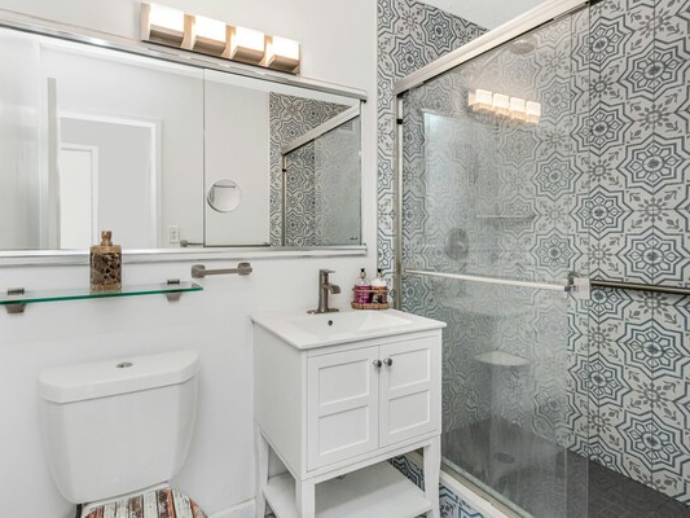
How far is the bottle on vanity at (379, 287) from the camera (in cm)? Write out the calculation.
Opposite edges: (377, 268), (381, 305)
Actual span ≈ 16.6 cm
Span in pixels = √((381 - 377)² + (305 - 268)²) = 37 px
Focal length ≈ 390 px
Distance = focal length · actual span / span in pixels = 390 · 16.6 / 37 = 175.0 cm
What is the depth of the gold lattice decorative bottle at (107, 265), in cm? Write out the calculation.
Opposite edges: (105, 230), (105, 292)
Actual span ≈ 19.4 cm
Span in pixels = 292 - 230 = 62 px
Distance = focal length · actual span / span in pixels = 390 · 19.4 / 62 = 122.0 cm
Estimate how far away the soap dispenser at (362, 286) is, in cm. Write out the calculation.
Opposite edges: (364, 268), (360, 304)
Actual span ≈ 16.5 cm
Span in pixels = √((364 - 360)² + (304 - 268)²) = 36 px
Distance = focal length · actual span / span in pixels = 390 · 16.5 / 36 = 178.8 cm
